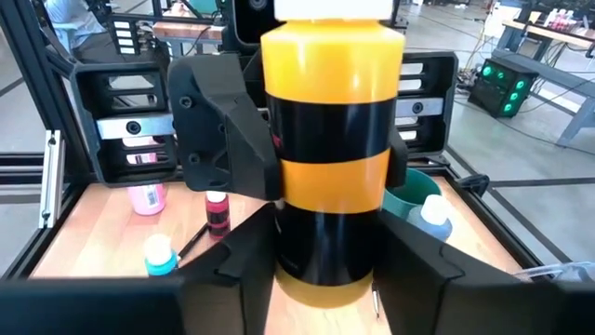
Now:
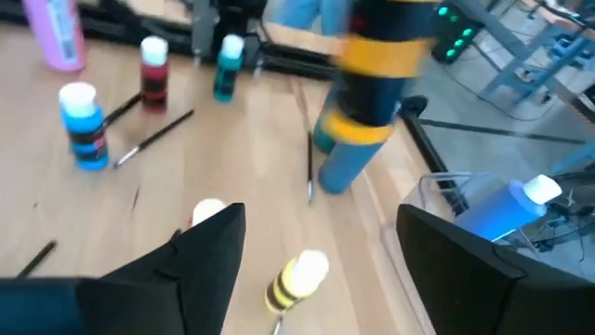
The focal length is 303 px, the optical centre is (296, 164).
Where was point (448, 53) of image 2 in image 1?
[505, 108]
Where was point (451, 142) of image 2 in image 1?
[539, 202]
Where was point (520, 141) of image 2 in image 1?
out of view
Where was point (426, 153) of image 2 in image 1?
[501, 237]
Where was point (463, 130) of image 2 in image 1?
[550, 186]
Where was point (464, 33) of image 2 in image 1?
[517, 87]
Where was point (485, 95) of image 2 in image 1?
[566, 142]
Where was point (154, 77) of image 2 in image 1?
[217, 211]
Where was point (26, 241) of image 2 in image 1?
out of view
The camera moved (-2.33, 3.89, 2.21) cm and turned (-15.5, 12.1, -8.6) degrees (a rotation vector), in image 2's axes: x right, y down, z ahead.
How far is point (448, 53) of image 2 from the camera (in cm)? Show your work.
Match in image 1: (505, 108)
Lens distortion: small
Without the rotation = (505, 108) rotated by (15.5, -12.1, 8.6) degrees = (444, 56)
Shift in x = 444 - 448 = -4 px, too small to triangulate
Depth by eye ≈ 318.3 cm
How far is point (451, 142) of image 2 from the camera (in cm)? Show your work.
Match in image 1: (539, 202)
Lens distortion: small
Without the rotation = (539, 202) rotated by (15.5, -12.1, 8.6) degrees = (445, 147)
Shift in x = 445 - 451 = -6 px, too small to triangulate
Depth by eye ≈ 228.8 cm
